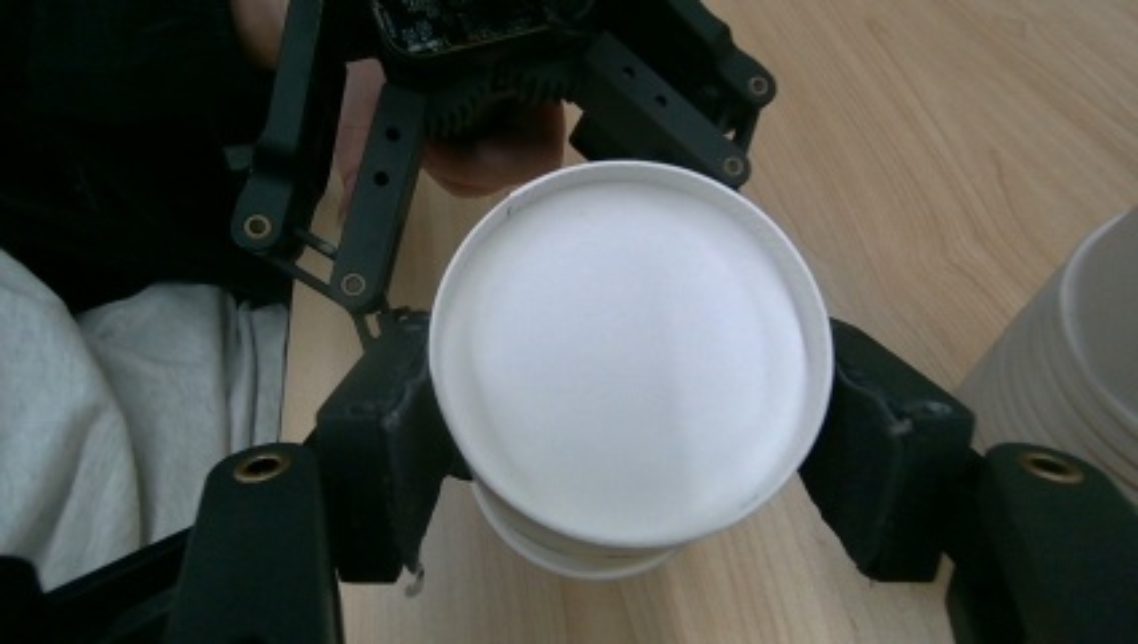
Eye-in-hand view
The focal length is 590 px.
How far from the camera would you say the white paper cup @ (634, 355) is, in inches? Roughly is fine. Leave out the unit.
3
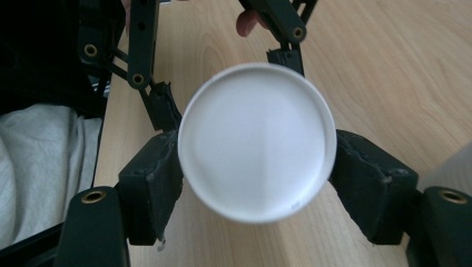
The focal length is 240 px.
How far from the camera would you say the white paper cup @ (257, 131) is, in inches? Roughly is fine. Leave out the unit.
3
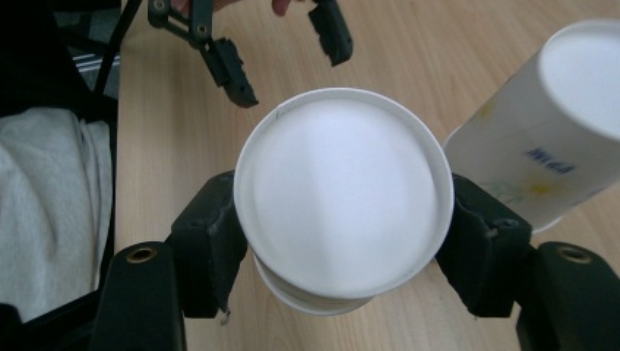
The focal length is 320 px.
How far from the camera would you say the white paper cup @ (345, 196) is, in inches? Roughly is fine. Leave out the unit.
3
